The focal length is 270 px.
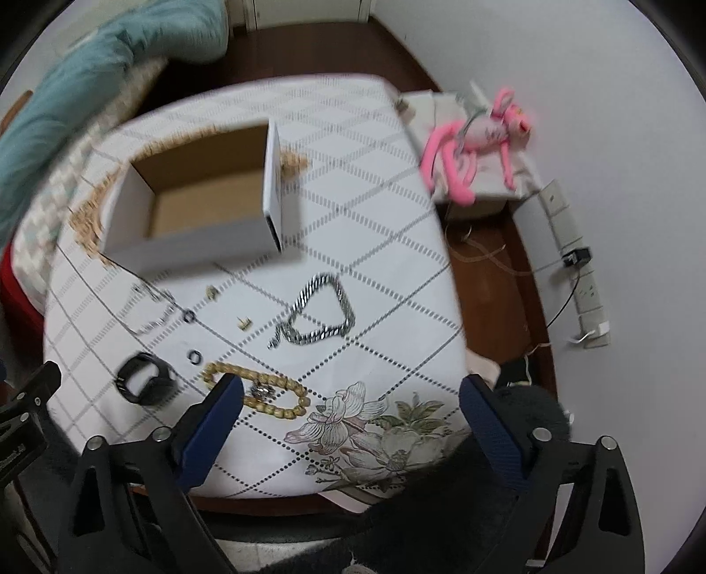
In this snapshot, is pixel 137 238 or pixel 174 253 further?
pixel 137 238

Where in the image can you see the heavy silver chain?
[324,311]

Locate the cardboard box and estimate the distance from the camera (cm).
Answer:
(199, 208), 26.4 cm

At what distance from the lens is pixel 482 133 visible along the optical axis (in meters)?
0.587

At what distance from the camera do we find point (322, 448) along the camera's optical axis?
0.216 m

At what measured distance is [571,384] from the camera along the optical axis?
559mm

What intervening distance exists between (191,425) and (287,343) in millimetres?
169

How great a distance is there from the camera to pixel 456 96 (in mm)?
674

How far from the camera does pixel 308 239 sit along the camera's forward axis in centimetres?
26.7

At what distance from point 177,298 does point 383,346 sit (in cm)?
21.4

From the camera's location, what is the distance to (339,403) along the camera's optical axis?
0.754 ft

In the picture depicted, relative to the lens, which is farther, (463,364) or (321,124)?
(321,124)

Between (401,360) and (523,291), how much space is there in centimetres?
71.2

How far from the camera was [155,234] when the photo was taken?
0.826 ft

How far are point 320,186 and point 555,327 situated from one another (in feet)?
2.424

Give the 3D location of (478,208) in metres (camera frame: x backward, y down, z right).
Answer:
(-0.687, -0.263, 0.365)

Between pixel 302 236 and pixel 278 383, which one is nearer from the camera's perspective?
pixel 278 383

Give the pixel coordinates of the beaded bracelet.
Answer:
(256, 393)

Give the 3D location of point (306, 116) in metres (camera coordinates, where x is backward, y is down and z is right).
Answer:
(-0.315, -0.256, -0.062)

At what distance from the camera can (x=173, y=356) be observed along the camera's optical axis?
22.5 cm
